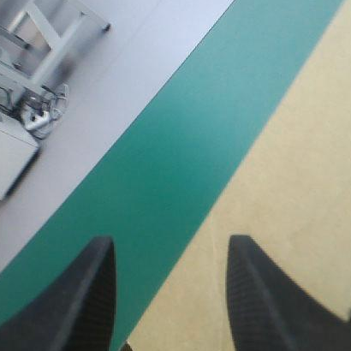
- closest to lens, pixel (8, 111) or pixel (296, 322): pixel (296, 322)
- pixel (339, 322) depth estimate: 3.0 inches
- depth of pixel (26, 188): 63.7 inches
- measured depth of pixel (238, 345): 4.2 inches
